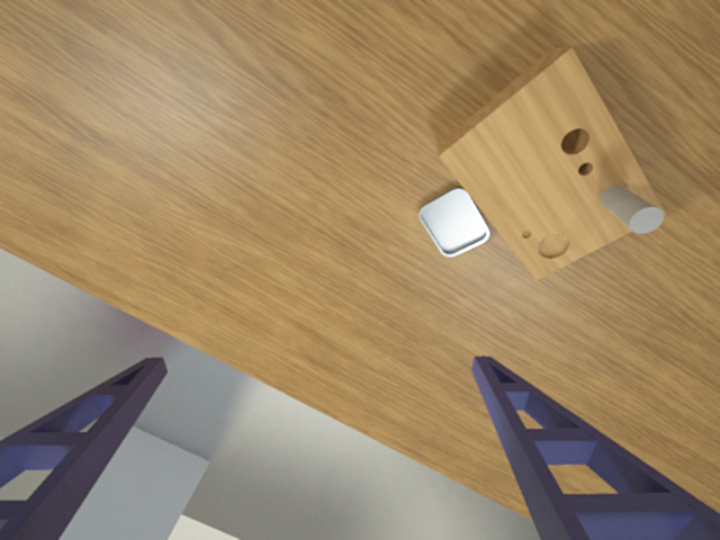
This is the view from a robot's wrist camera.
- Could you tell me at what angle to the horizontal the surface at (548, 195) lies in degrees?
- 0 degrees.
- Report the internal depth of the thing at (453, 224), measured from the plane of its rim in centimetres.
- 0.8cm.
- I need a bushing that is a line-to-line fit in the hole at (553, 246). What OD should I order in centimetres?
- 2.7cm.
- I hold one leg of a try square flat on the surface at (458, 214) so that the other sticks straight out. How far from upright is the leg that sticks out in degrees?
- 0 degrees.
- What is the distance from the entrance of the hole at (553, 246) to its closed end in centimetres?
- 0.5cm.
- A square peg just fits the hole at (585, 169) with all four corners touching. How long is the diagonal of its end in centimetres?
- 1.1cm.
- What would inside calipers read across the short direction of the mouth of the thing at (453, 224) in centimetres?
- 5.2cm.
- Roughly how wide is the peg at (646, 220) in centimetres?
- 2.1cm.
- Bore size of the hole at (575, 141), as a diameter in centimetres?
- 2.0cm.
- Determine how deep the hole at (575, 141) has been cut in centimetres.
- 2.0cm.
